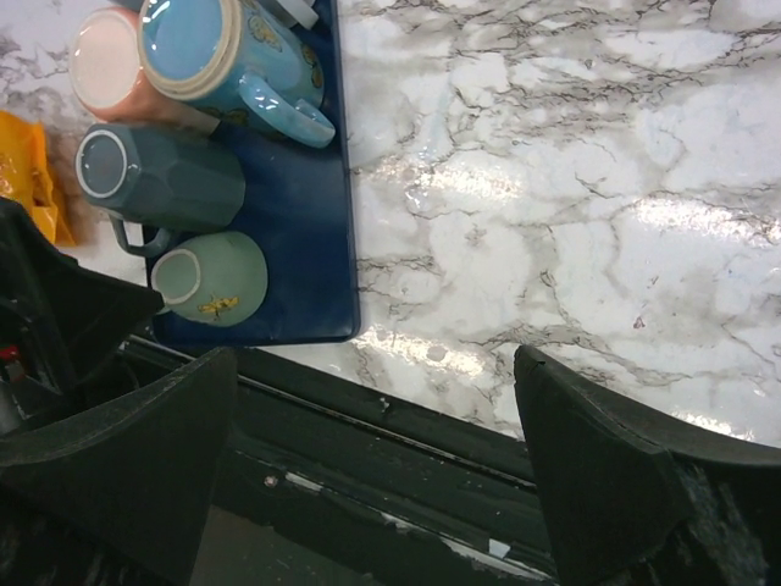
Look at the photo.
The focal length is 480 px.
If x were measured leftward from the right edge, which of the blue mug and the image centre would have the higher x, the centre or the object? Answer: the object
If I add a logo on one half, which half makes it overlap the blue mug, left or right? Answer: left
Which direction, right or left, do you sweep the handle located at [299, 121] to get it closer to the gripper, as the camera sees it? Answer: right
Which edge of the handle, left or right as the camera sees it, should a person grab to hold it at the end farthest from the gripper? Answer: left
